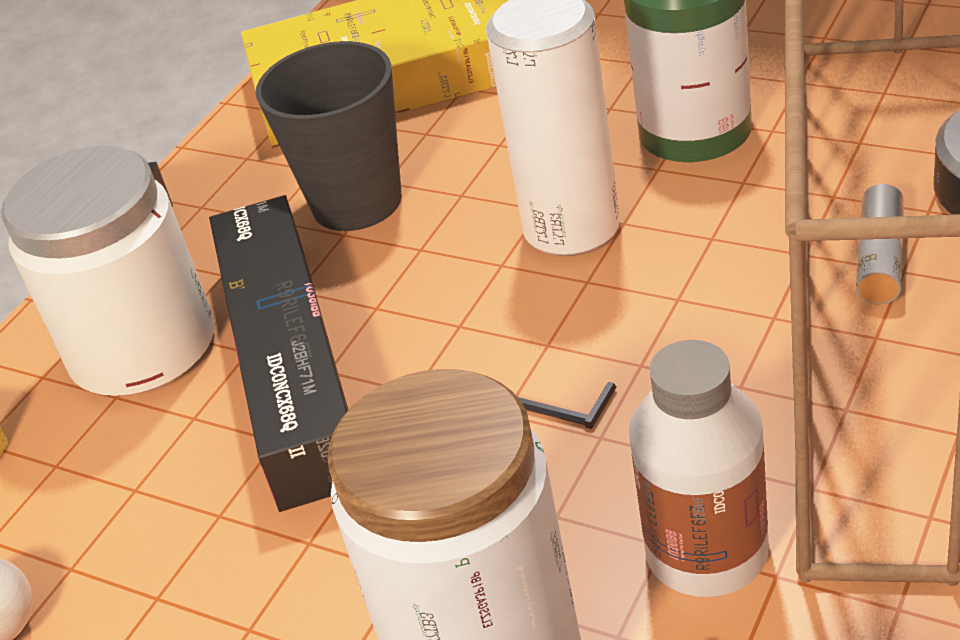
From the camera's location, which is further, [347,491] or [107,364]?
[107,364]

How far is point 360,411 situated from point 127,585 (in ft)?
0.700

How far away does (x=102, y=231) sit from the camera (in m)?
0.689

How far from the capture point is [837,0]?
92.8 cm

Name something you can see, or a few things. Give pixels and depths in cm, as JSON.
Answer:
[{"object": "jar", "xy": [450, 512], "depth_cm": 46.6}, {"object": "battery", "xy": [880, 253], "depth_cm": 71.2}]

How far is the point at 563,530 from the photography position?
64.3 cm

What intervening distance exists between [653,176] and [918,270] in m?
0.162

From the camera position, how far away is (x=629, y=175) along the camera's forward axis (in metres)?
0.827

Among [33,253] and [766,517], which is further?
[33,253]

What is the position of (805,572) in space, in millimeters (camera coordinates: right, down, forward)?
(132, 103, 596)

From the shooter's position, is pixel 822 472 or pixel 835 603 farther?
pixel 822 472

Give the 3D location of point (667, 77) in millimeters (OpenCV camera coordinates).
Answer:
(101, -131, 793)

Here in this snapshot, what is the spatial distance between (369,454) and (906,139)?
44.5 centimetres

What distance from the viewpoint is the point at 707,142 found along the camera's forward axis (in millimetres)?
818

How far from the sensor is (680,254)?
2.522ft

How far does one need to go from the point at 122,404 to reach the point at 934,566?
15.91 inches

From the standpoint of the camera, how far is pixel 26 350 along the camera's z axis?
0.798m

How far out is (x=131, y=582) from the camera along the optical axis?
66.1cm
